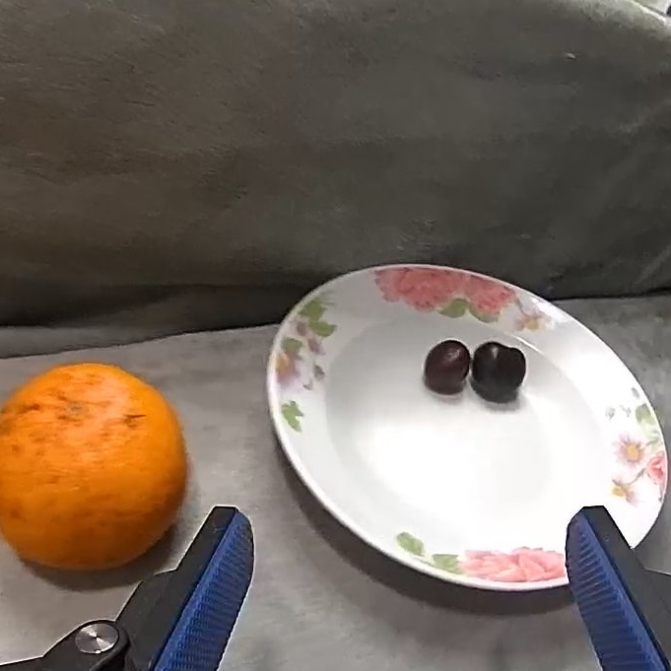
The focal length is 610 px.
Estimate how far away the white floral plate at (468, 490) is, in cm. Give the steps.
Physical span ≈ 17.5 cm
Edge pixels: (273, 345), (659, 510)
Apparent span = √((659 − 273)² + (510 − 345)²) = 420 px
Distance = focal length × physical span / apparent span = 610 × 17.5 / 420 = 25.4 cm
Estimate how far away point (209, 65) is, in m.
0.189
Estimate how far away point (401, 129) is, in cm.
24.8
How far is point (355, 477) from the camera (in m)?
0.226
